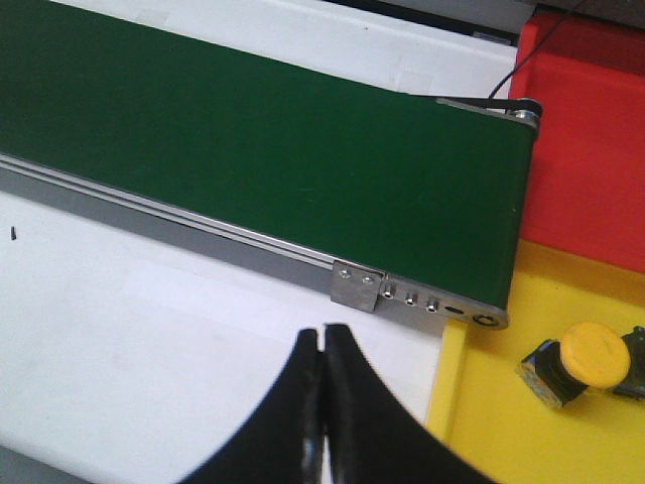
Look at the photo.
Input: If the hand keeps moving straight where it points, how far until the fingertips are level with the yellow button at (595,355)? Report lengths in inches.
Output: 5.8 in
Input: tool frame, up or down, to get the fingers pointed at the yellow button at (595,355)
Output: Down
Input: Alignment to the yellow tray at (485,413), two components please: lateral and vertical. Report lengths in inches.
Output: Right by 4.3 in, then down by 6.6 in
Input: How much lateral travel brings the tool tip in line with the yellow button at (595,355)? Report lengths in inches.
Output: Right by 6.0 in
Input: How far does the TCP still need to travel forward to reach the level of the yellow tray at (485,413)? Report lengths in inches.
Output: 7.1 in
